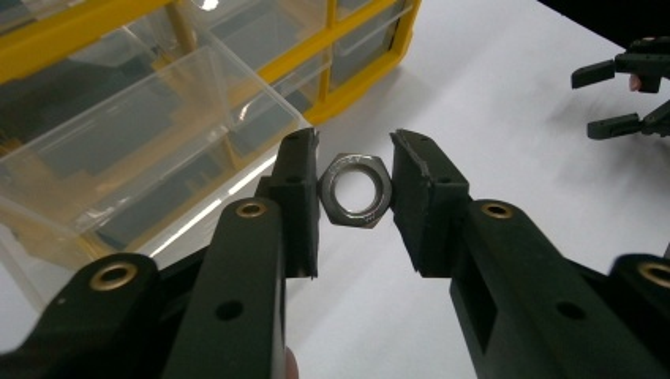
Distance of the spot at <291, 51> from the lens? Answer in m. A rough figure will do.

0.27 m

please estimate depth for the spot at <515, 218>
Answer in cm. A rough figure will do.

8 cm

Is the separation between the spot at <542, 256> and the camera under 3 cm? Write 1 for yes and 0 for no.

0

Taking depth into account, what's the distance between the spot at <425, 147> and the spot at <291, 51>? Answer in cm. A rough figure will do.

21 cm

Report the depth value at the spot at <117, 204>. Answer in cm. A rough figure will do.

23 cm

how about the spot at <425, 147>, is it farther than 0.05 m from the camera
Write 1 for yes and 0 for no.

1

